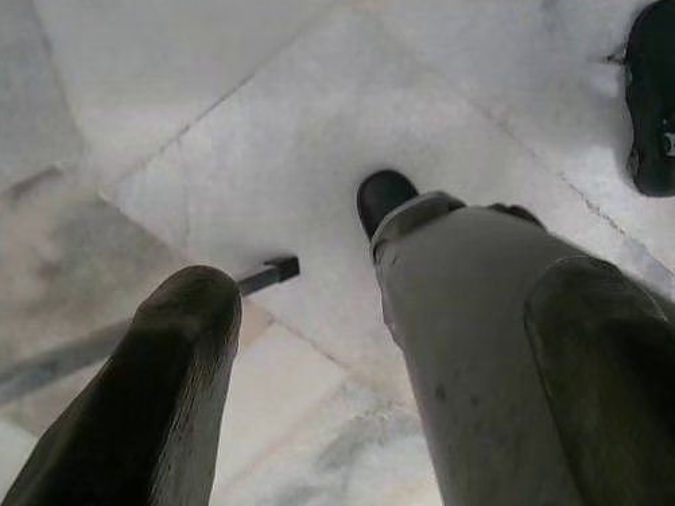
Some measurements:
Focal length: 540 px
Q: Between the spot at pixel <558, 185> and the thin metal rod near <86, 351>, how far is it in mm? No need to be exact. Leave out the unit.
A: 476
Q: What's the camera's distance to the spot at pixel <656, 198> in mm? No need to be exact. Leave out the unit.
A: 574
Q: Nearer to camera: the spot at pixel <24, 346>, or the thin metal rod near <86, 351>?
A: thin metal rod near <86, 351>
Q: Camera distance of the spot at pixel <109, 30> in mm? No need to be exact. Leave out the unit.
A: 515
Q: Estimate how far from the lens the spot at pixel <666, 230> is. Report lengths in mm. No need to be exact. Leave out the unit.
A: 581
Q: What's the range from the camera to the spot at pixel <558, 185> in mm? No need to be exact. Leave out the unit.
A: 569
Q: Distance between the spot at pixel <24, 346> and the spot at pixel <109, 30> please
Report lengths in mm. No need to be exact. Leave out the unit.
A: 353
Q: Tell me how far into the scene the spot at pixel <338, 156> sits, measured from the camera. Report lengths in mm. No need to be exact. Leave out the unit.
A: 556
